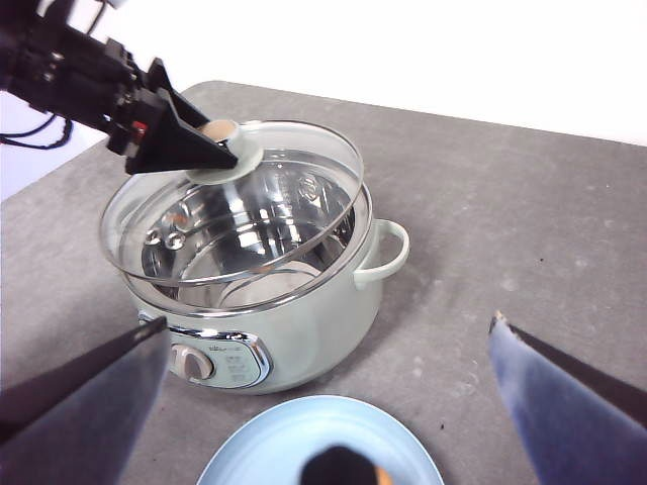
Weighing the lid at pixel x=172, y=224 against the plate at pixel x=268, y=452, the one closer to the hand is the plate.
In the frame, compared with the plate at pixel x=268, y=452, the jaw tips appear higher.
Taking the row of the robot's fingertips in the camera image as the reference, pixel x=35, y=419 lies below it.
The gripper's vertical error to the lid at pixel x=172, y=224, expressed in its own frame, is 8.0 cm down.
